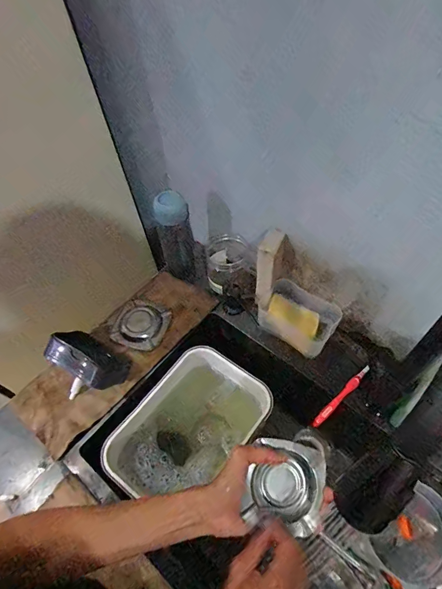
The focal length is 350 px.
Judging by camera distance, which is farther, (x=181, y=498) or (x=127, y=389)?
(x=127, y=389)

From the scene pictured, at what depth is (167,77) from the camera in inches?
19.41

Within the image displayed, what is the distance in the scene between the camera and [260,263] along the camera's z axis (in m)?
0.63

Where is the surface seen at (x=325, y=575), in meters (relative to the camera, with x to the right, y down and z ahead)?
(0.193, 0.520, 0.653)

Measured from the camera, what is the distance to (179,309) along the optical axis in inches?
29.04

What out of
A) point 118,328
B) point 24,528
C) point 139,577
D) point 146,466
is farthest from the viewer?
point 118,328

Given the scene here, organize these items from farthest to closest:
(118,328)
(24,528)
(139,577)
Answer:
(118,328)
(139,577)
(24,528)

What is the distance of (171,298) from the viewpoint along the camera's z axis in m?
0.82

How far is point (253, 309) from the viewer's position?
75.0 centimetres

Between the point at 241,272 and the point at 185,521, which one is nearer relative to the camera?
the point at 185,521

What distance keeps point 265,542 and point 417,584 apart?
41.0cm

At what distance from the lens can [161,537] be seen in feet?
1.39

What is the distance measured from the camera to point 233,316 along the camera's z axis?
2.471 ft

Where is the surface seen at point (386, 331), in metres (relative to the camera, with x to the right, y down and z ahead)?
(0.301, 0.068, 0.643)

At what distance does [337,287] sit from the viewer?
0.65m

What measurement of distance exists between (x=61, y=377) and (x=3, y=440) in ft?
0.46

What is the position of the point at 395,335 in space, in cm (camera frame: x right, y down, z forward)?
(31.4, 7.4, 63.6)

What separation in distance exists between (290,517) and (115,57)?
60.6 centimetres

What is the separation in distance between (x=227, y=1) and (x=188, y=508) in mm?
615

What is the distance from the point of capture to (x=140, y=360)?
683 millimetres

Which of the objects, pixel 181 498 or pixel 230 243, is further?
pixel 230 243

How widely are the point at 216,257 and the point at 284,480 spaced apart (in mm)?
450

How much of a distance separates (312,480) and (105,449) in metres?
0.35
